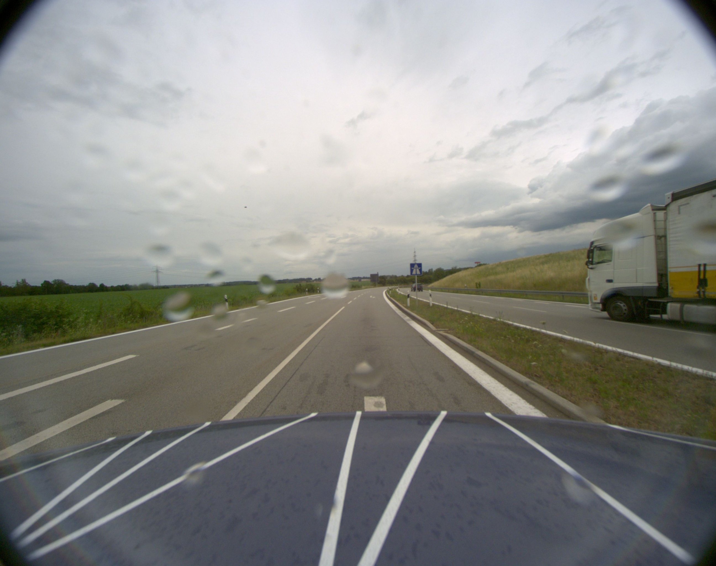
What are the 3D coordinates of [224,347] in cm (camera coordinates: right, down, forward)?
(-363, 166, 677)

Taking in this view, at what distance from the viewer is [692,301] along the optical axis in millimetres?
7341

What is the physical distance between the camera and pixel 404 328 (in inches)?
360

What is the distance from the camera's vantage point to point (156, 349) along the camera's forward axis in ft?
22.0

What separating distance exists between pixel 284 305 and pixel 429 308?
11.4 metres

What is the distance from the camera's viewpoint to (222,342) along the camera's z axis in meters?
7.36

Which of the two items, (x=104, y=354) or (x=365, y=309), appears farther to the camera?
(x=365, y=309)

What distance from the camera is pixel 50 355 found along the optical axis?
6827mm

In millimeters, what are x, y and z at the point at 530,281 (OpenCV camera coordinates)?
(20844, -519, 30562)

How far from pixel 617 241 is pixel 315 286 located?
1620 inches

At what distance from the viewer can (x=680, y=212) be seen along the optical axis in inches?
286

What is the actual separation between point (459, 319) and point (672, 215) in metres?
6.94

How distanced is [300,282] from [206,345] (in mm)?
36030

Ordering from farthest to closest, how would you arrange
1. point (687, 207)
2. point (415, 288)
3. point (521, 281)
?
point (415, 288), point (521, 281), point (687, 207)

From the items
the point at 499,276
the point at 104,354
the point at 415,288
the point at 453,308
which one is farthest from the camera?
the point at 415,288

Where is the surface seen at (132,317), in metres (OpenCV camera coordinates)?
(-11.14, 1.54, 12.35)

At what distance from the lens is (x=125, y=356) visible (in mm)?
6029

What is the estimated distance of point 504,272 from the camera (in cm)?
4508

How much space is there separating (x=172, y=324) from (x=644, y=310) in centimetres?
1849

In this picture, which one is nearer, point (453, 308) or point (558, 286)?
point (453, 308)

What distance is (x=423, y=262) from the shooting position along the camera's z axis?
1689cm

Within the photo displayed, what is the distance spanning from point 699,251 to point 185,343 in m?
15.2
